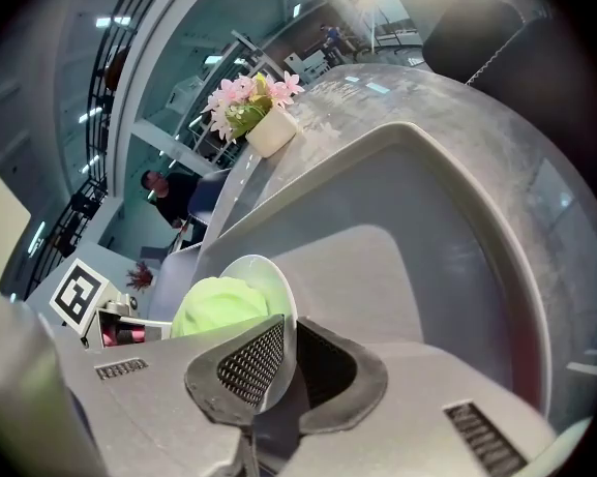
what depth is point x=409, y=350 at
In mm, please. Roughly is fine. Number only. 62
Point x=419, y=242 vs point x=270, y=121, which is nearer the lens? point x=419, y=242
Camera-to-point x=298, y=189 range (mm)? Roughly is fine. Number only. 172
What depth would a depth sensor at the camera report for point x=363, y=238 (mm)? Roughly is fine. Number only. 108
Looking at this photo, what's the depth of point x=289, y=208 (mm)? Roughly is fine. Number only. 180
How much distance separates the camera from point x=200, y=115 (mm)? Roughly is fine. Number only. 1927
